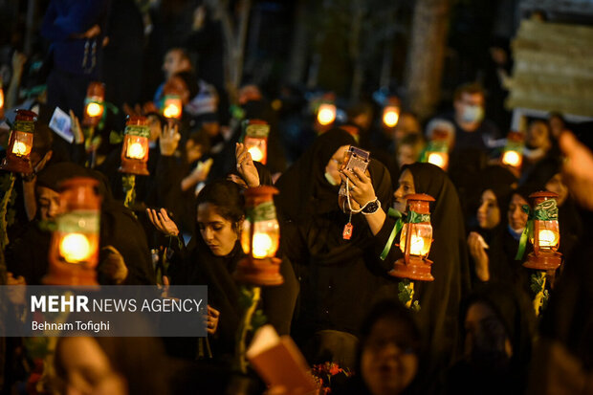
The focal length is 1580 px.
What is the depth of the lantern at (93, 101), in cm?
1311.7
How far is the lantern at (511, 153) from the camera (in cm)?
1517.2
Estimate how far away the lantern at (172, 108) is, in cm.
1411.7
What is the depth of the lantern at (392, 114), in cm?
1925.0
